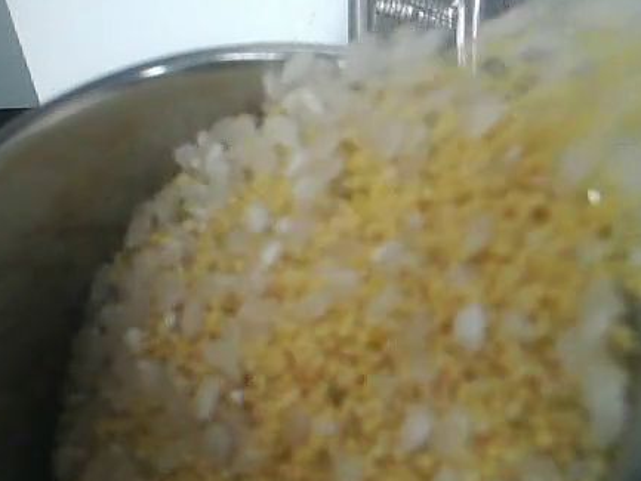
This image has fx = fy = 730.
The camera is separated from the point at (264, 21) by 13 inches.
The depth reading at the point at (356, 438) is 3 inches.
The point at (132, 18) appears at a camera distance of 17 inches.
